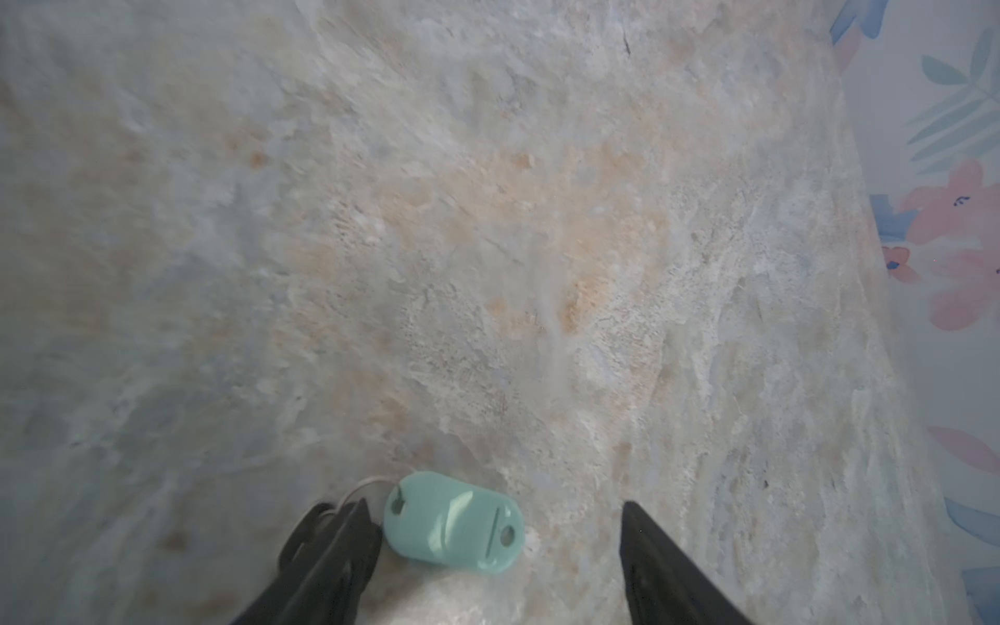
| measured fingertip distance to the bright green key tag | 0.018 meters |
